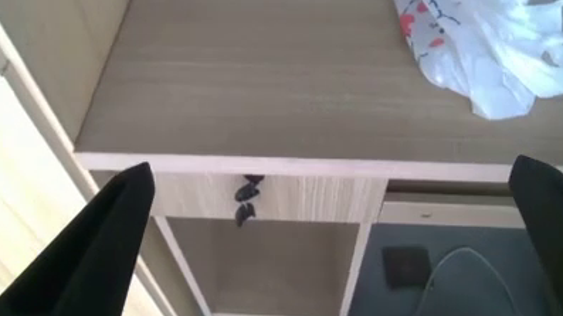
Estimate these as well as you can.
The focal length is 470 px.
The camera sees the spot at pixel 555,194 at a depth of 10.8 centimetres.
From the viewpoint of this photo, the spot at pixel 458,192 is 53.4 centimetres away.
Out of the spot at pixel 70,296 and the spot at pixel 400,277, closest to the camera is the spot at pixel 70,296.
The range from the camera to the spot at pixel 58,132 is 42.9 centimetres.
The direct distance between the spot at pixel 400,277 and the spot at pixel 58,132 works out to 87.3 centimetres.
